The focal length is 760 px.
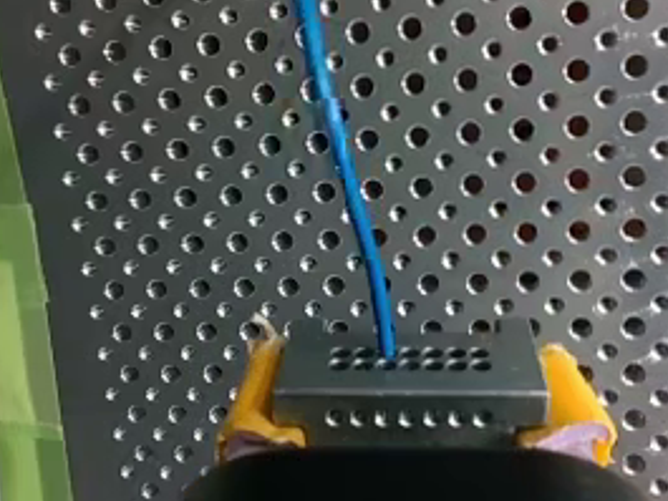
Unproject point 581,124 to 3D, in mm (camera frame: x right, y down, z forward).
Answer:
(93, -47, 279)

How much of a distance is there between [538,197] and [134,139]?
16.7 cm

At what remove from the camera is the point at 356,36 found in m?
0.292

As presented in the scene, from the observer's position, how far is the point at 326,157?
0.305m

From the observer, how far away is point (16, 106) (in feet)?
1.096

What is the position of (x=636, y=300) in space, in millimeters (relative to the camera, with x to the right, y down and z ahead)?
(118, 20, 288)

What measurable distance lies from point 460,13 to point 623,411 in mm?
171

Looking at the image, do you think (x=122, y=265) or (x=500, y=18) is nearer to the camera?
(x=500, y=18)

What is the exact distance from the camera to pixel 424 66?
28.5cm

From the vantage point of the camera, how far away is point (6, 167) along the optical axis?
343 mm

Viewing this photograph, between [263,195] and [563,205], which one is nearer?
[563,205]

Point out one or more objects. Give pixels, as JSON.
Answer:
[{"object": "blue cable", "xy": [349, 164]}]

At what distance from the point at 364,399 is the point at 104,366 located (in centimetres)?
27.7

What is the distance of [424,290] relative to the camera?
1.022 feet

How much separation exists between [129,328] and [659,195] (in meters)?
0.232

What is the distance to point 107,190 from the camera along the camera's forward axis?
0.334 m

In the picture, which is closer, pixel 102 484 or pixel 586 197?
pixel 586 197

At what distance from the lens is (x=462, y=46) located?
280 mm
